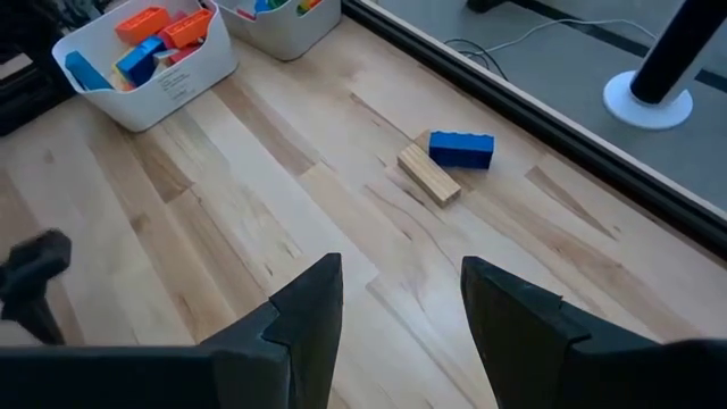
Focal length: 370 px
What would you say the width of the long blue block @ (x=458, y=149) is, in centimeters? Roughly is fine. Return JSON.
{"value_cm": 3}
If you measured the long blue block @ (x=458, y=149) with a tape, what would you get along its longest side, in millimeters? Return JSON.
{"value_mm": 63}
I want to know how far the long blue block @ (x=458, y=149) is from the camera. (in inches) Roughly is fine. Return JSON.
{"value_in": 15}
